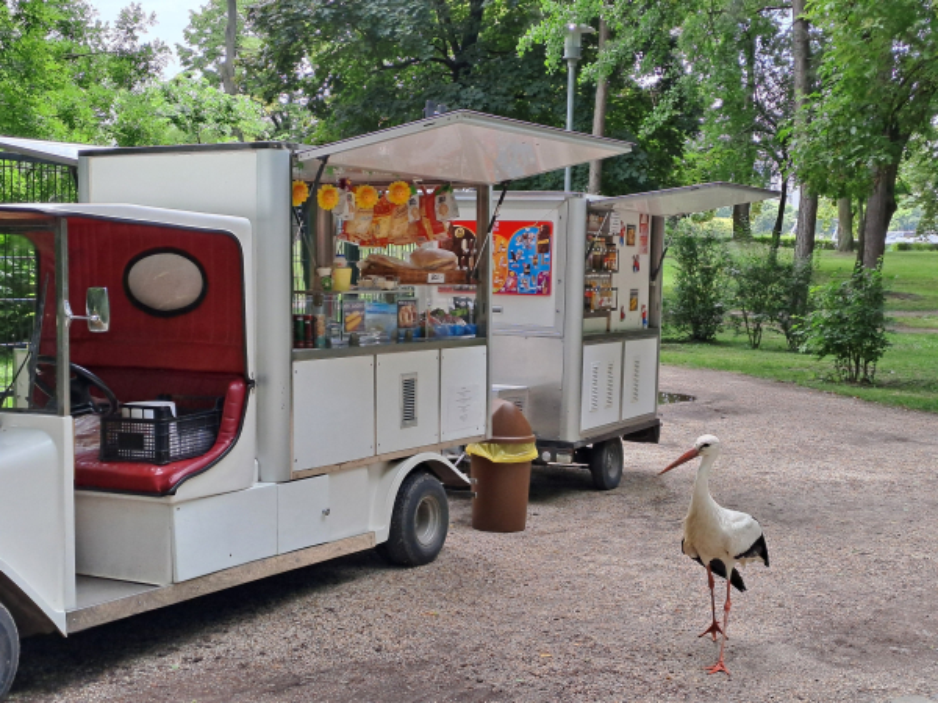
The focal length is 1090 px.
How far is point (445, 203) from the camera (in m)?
7.475
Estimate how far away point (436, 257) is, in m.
7.395
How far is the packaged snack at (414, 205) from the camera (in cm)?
737.1
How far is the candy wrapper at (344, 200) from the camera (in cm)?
674.6
